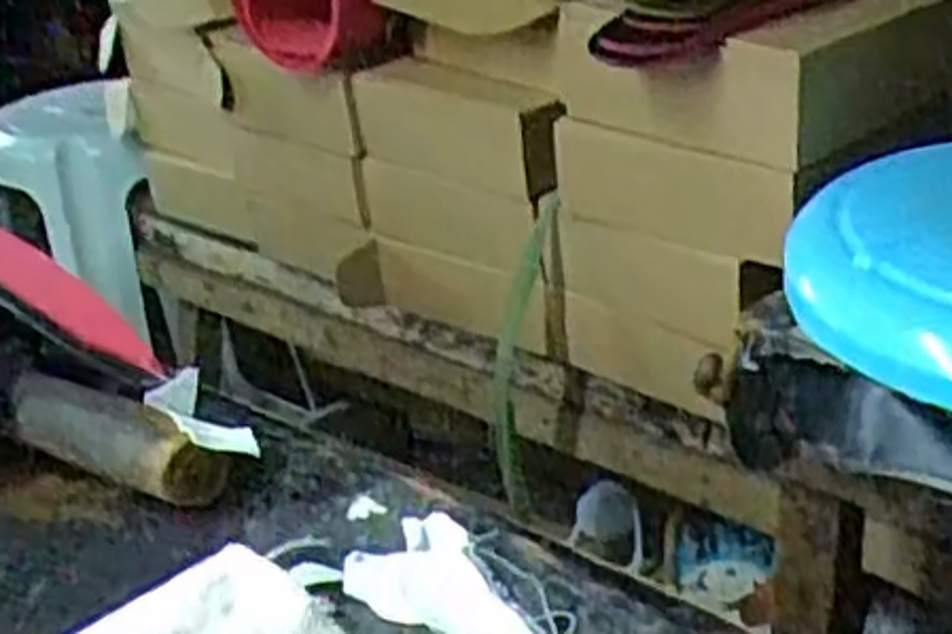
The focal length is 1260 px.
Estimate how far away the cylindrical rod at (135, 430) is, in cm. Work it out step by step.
Opposite edges: (12, 397), (228, 483)
Actual size ≈ 8.1 cm
Size in the image = √((228 - 12)² + (483 - 397)²) = 232 px
Distance = focal length · actual size / size in the image = 1260 · 8.1 / 232 = 44.0 cm
